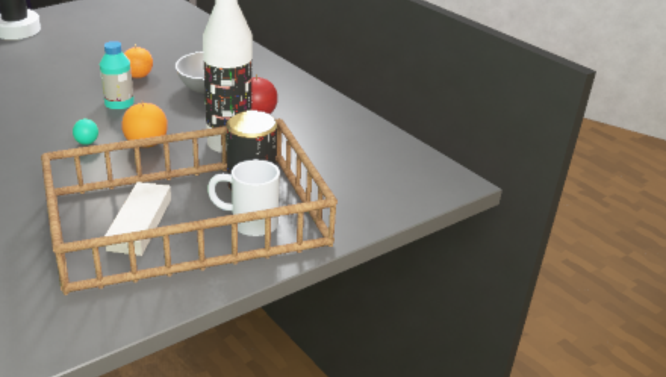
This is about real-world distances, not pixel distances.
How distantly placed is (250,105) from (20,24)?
0.684m

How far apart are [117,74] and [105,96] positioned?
2.13 inches

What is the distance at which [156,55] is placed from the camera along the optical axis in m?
1.574

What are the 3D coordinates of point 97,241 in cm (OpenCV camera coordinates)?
(-28.9, 6.4, 91.8)

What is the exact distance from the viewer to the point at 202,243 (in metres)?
0.978

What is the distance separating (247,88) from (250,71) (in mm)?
26

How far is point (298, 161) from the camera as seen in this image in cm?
113.9

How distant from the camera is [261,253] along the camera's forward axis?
102.2cm

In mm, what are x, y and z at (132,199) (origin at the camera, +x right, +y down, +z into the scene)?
(-289, 14, 1086)

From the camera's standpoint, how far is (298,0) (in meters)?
1.685

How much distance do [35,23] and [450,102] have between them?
0.902 metres

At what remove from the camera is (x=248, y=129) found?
1102mm

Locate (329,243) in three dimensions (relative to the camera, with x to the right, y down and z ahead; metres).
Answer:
(-0.006, 0.074, 1.054)

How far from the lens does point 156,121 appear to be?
1.226m

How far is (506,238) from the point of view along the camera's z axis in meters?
1.403

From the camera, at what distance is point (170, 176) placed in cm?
117.6
